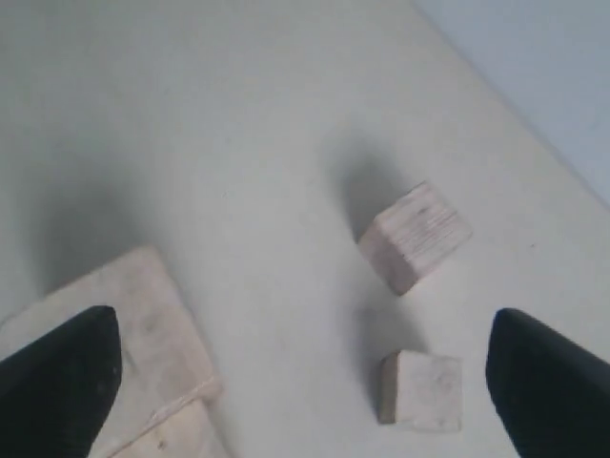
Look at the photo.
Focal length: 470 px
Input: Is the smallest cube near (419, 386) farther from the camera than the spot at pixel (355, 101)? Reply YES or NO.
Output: NO.
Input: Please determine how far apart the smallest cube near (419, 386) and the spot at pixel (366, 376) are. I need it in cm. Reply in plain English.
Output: The smallest cube near (419, 386) and the spot at pixel (366, 376) are 5 cm apart.
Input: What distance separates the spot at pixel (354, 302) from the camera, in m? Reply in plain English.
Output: The camera sees the spot at pixel (354, 302) at a depth of 0.34 m.
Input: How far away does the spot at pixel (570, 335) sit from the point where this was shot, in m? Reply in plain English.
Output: The camera is separated from the spot at pixel (570, 335) by 0.34 m.
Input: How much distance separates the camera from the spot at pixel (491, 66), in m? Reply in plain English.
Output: The spot at pixel (491, 66) sits 0.43 m from the camera.
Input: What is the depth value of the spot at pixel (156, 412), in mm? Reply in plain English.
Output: The distance from the camera to the spot at pixel (156, 412) is 222 mm.
